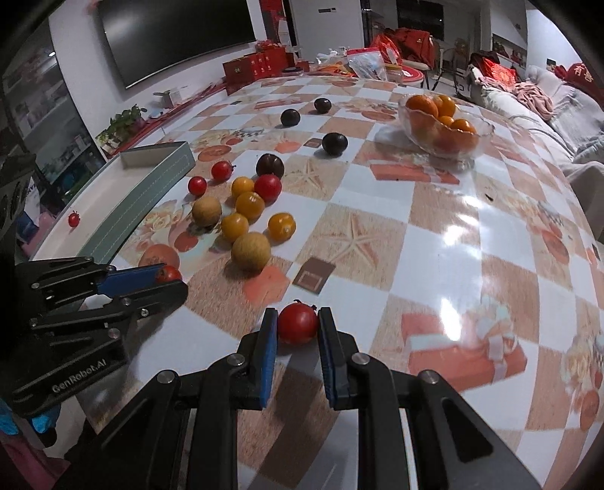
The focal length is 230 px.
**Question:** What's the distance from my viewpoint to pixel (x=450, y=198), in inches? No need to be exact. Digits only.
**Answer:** 7

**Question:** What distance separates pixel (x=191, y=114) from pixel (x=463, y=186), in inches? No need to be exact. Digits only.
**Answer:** 88

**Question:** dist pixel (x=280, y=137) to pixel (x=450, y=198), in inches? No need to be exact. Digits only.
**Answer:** 8

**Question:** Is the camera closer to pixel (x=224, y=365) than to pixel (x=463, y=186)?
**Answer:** yes

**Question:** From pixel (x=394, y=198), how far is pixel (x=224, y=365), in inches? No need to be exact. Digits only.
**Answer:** 7

